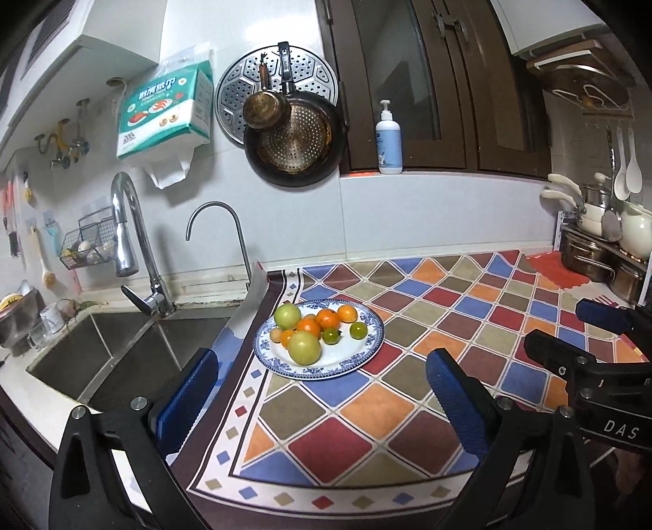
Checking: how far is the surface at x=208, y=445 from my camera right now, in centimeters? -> It's 22.4 centimeters away.
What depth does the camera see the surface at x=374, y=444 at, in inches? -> 8.7 inches.
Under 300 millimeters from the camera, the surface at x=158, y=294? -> no
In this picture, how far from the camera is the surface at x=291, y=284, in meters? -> Maybe 0.631 meters.
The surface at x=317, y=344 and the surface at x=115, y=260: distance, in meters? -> About 0.367 meters.
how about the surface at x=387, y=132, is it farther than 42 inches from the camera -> no
